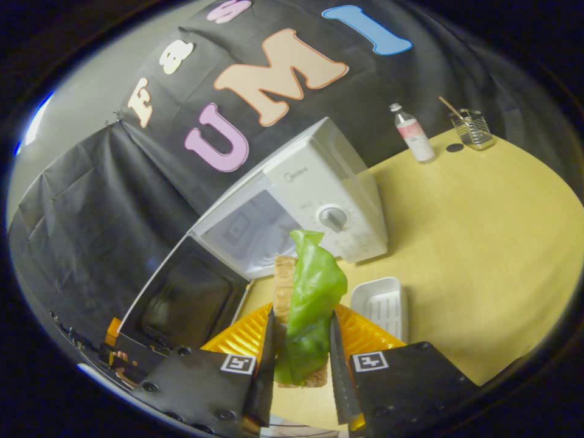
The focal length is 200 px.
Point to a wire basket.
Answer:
(472, 128)

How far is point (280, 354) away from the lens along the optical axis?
3.47 inches

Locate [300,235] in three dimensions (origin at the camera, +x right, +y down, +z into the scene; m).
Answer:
(0.006, 0.013, 0.136)

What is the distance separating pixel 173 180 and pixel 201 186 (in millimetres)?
222

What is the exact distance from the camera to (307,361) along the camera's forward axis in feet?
0.28

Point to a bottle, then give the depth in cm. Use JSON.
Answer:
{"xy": [413, 133], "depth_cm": 33.7}

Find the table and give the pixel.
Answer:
[487, 243]

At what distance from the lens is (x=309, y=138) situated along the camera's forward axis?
0.22m

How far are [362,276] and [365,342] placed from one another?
234mm

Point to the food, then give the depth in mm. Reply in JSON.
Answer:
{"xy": [307, 304], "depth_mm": 103}

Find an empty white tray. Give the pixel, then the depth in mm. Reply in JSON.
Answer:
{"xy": [381, 304], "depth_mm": 215}

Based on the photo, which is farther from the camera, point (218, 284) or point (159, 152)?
point (159, 152)

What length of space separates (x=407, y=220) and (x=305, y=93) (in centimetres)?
47.6

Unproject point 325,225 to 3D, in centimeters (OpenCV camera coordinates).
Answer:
(4.7, 1.0, 27.2)

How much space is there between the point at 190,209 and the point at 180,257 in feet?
2.23

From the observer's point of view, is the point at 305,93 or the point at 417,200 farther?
the point at 305,93

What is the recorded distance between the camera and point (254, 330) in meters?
0.10

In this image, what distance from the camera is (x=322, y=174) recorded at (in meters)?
0.23

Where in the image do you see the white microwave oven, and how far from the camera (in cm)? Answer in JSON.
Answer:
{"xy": [322, 207], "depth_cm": 25.9}

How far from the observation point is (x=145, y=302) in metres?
0.30

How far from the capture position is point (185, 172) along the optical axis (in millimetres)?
834

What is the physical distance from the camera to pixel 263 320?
10.9 centimetres

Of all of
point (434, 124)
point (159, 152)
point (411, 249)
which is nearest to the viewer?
point (411, 249)
